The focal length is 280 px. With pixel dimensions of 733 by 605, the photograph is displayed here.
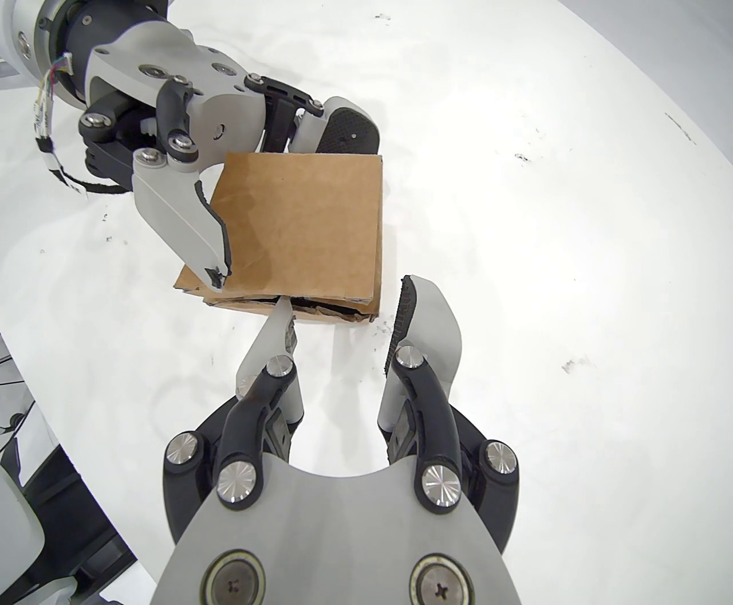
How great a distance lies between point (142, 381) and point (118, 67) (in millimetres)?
212

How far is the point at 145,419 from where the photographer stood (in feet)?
0.716

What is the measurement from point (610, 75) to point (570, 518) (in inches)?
13.98

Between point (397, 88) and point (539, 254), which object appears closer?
point (539, 254)

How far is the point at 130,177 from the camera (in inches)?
3.79

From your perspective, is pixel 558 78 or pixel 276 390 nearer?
pixel 276 390

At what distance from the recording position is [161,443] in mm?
215

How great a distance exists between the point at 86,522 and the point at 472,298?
0.776m

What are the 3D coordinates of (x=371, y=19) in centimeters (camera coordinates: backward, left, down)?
(-22.7, -2.7, -24.9)

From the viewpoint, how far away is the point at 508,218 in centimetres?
20.0

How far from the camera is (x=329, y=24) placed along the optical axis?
0.231 m

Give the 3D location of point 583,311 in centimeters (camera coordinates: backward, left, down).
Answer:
(-18.9, -17.8, 1.0)

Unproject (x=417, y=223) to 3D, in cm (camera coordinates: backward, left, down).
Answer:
(-20.8, -5.6, -5.7)

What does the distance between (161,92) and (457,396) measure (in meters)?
0.230

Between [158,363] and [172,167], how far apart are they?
7.20 inches

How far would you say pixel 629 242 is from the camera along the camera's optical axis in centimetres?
18.8

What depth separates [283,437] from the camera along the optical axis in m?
0.084

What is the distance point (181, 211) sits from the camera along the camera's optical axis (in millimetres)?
88

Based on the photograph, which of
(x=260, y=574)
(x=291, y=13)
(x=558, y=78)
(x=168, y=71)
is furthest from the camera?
(x=291, y=13)

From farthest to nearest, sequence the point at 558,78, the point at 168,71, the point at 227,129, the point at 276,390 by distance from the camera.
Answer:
the point at 558,78 > the point at 227,129 > the point at 168,71 > the point at 276,390

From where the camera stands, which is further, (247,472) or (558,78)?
(558,78)

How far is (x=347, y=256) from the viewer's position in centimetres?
11.5

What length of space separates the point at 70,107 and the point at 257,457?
38.6 centimetres
